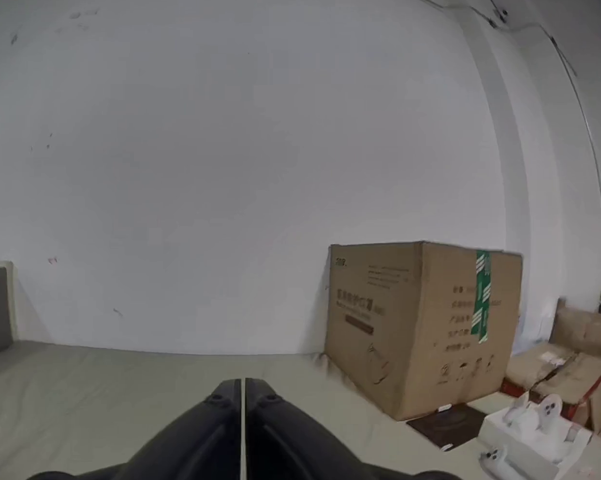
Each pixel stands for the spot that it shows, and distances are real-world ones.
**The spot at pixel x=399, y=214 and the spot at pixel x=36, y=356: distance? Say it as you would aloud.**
One hundred seventy-six centimetres.

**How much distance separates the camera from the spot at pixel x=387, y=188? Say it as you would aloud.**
One hundred thirty-two centimetres.

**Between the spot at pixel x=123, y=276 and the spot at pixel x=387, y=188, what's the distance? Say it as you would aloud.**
One hundred twenty-eight centimetres.

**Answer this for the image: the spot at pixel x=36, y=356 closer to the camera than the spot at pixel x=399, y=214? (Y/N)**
Y.

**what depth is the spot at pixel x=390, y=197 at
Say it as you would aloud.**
One hundred thirty-two centimetres.

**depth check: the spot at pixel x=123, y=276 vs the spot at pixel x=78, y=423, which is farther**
The spot at pixel x=123, y=276.

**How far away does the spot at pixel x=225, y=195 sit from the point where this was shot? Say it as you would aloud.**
One hundred eleven centimetres.

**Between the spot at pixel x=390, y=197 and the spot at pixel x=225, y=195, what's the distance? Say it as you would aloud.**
Seventy-nine centimetres.

